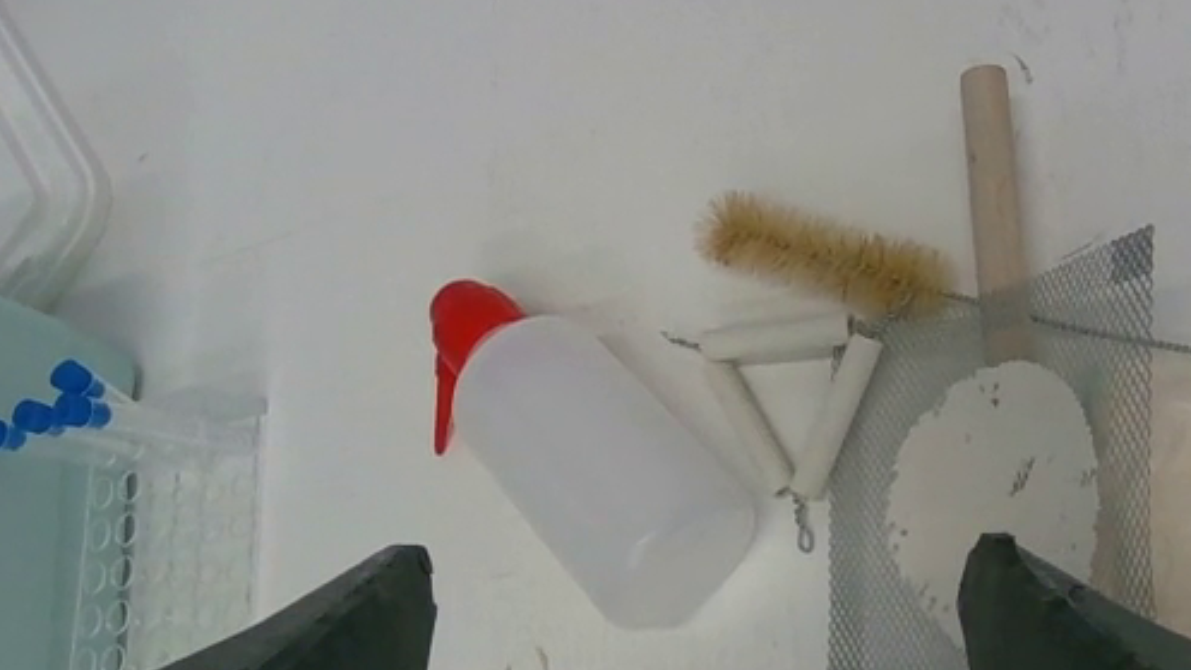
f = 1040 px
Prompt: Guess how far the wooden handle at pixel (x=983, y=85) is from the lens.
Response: 318 mm.

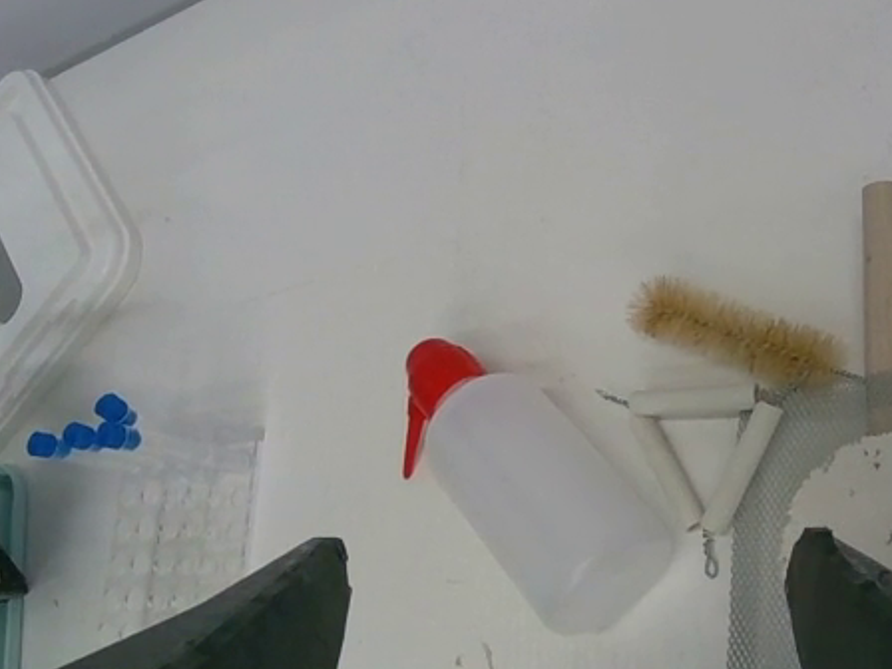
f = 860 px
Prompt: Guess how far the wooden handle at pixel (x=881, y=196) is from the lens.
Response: 312 mm.

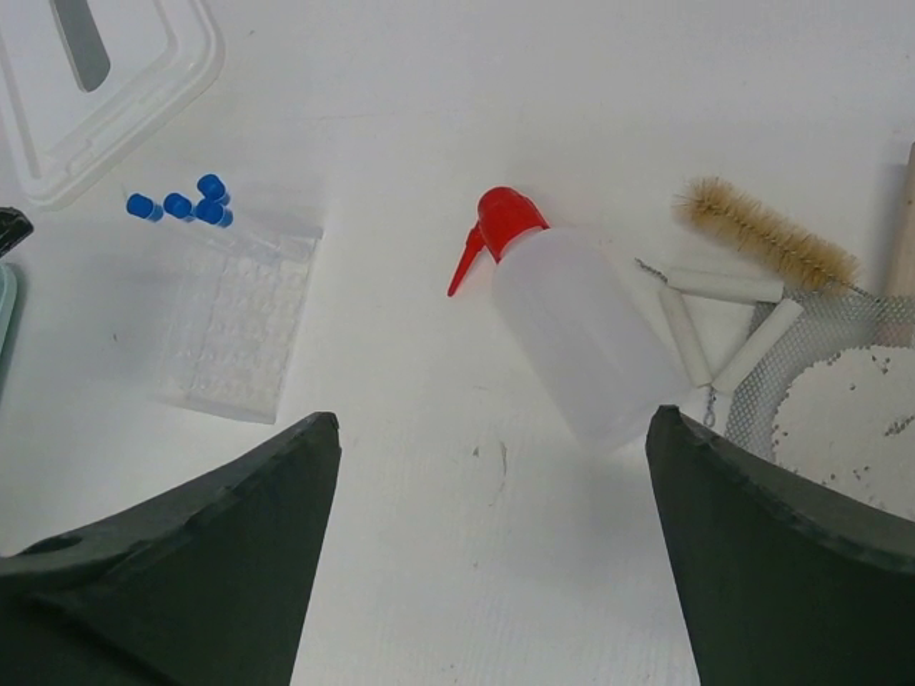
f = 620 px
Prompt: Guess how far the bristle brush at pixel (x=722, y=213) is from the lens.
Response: 311 mm.

